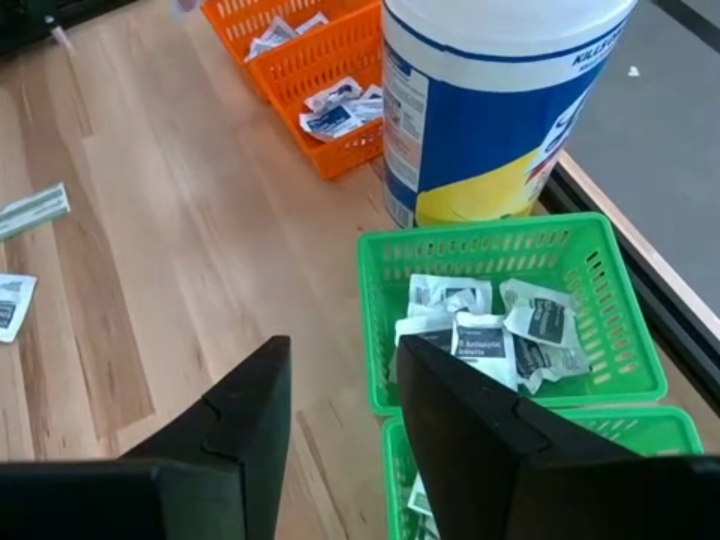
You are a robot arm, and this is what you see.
(1) How far away is the white printed packet at (0, 299) from the hand's fingertips, in cm?
Solution: Around 37.6 cm.
(2) Would the gripper still be short of the thin packet at (540, 320) after advancing 33 cm in the direction it points?
Solution: No.
(3) How far should the hand move laterally to line up with the green-and-white strip at (44, 207), in cm?
Solution: Left by 24.1 cm.
(4) Can you tell how far the green-and-white strip at (44, 207) is from the camera, in cm?
Solution: Around 42.5 cm.
(5) Relative to my fingertips, how far to the side is the thin packet at (540, 320), in cm?
Solution: Right by 14.1 cm.
